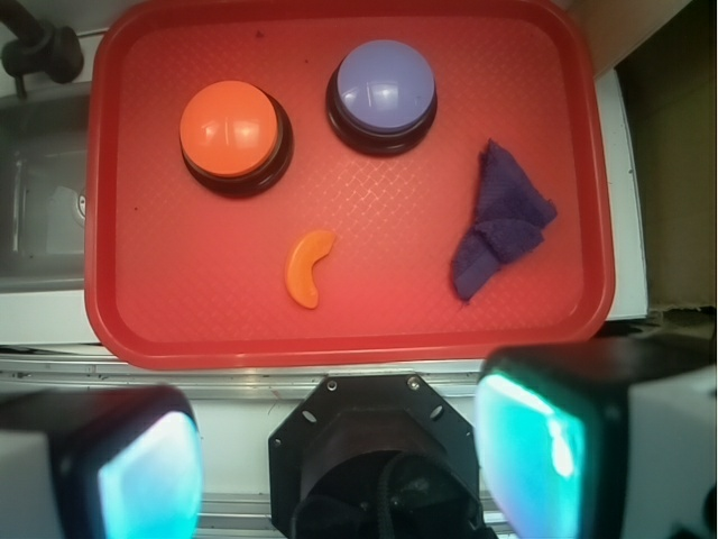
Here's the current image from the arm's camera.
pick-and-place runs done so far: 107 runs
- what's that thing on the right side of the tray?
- it's a crumpled dark purple cloth.
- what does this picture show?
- a red tray holding two round push buttons, a curved orange piece and a purple cloth, with a gripper's fingers at the bottom edge.
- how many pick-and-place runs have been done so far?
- 107 runs
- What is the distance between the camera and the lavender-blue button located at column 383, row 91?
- 25.8 centimeters.
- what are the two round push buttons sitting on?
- they're sitting on the red tray.
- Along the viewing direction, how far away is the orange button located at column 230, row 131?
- 25.0 centimeters.
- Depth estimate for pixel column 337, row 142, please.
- 29.1 centimeters.
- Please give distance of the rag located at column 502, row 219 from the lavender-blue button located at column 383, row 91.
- 12.5 centimeters.
